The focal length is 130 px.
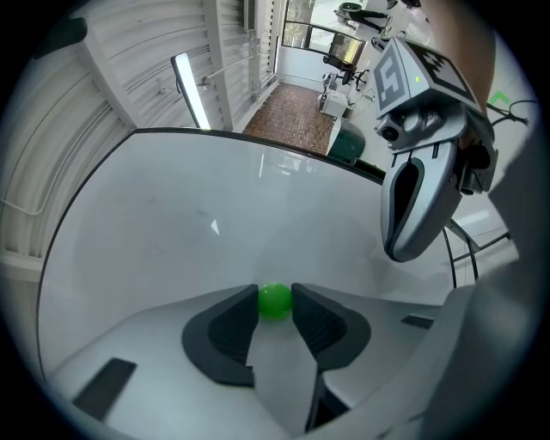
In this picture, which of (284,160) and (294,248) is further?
(284,160)

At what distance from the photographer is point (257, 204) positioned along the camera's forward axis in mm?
191

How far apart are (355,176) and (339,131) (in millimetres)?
3075

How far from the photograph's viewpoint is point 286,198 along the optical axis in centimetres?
20.0

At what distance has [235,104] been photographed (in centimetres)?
284.2

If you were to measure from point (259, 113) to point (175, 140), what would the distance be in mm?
4168

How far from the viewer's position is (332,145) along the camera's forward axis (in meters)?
2.67

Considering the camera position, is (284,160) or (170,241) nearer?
(170,241)

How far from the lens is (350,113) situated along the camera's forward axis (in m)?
2.91

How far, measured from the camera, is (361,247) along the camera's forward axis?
173 mm

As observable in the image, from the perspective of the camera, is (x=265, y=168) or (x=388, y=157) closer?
(x=265, y=168)

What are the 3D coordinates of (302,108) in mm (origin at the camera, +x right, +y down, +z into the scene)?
(816, -3397, 3311)

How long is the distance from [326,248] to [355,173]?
0.19 meters

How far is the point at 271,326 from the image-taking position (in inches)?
4.81

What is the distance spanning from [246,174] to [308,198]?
0.12m

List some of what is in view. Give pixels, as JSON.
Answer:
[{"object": "small green magnet", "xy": [275, 302]}]

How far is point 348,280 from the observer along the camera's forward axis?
5.93 inches

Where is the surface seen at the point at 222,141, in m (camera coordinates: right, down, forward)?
(-0.125, -0.174, 0.259)
